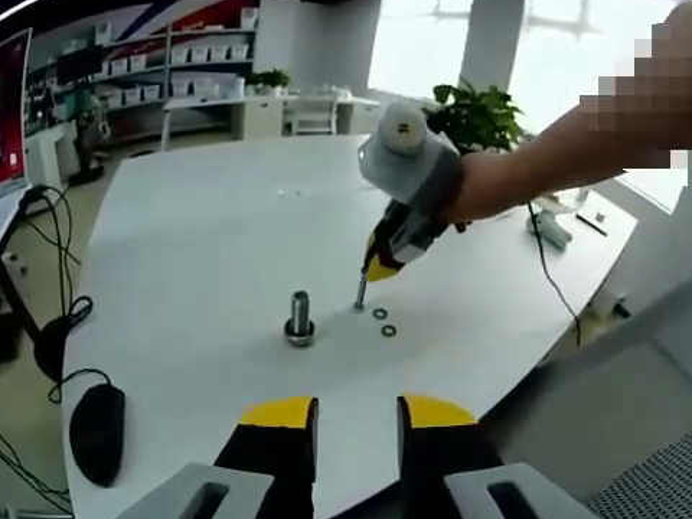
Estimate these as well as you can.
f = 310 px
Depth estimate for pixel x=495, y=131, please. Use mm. From the lens, pixel x=495, y=131 is about 940 mm away.
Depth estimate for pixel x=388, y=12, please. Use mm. From the lens, pixel x=388, y=12 is about 3548 mm away.
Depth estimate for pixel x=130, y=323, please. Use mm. From the lens, pixel x=130, y=323 is about 326 mm away.
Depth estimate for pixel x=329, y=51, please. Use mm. From the lens, pixel x=329, y=51 is about 4906 mm away.
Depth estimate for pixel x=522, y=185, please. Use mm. From the lens, pixel x=522, y=185 is about 224 mm away.
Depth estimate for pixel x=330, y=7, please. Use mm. From the lens, pixel x=330, y=7 is about 4415 mm away.
